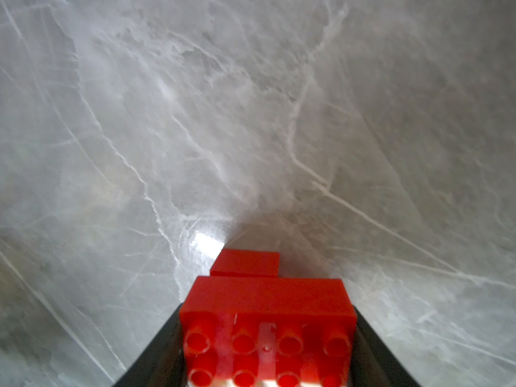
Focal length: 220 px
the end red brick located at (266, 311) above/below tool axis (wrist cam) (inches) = 0.7 up
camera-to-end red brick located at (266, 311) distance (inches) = 3.1
